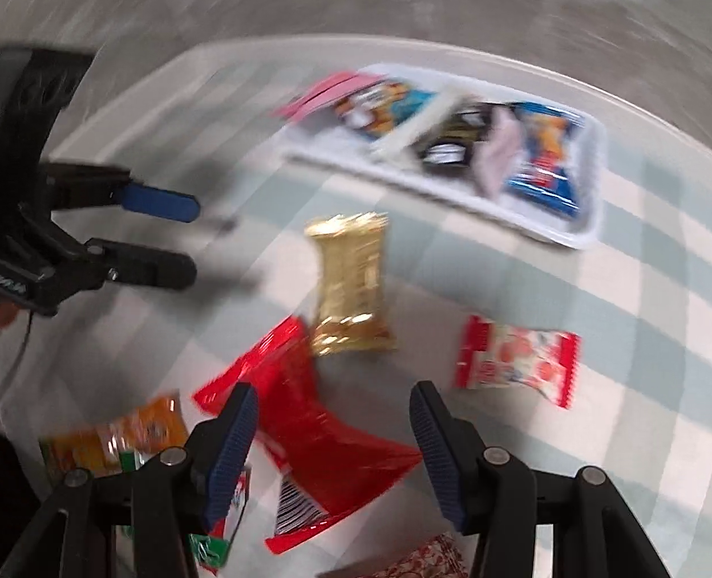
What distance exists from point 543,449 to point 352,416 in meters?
0.115

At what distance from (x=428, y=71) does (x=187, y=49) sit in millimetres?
482

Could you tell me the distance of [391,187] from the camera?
0.935ft

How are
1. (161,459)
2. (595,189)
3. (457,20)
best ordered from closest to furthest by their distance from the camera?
(161,459) < (595,189) < (457,20)

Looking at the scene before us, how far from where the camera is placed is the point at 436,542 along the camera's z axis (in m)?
0.138

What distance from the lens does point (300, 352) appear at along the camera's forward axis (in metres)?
0.200

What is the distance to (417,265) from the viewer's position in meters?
0.240

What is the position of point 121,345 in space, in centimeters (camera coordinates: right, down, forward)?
(-19.0, 4.5, 23.5)

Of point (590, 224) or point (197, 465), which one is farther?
point (590, 224)

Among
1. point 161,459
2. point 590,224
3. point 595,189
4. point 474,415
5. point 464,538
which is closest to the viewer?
point 161,459

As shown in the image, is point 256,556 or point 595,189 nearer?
point 256,556

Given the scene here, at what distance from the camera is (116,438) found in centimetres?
17.2

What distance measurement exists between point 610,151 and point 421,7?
262 millimetres

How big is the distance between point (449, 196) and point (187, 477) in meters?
0.227

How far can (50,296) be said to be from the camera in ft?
0.325

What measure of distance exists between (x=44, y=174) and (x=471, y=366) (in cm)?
28.3

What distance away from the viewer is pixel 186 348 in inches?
8.94

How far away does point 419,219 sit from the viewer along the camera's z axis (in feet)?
0.861

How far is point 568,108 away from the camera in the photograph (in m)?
0.288

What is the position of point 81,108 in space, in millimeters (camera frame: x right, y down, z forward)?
(-447, -309, 386)

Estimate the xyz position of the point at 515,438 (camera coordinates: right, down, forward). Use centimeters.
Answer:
(9.2, 8.3, 17.0)

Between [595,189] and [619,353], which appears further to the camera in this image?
[595,189]

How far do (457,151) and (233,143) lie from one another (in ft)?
0.830
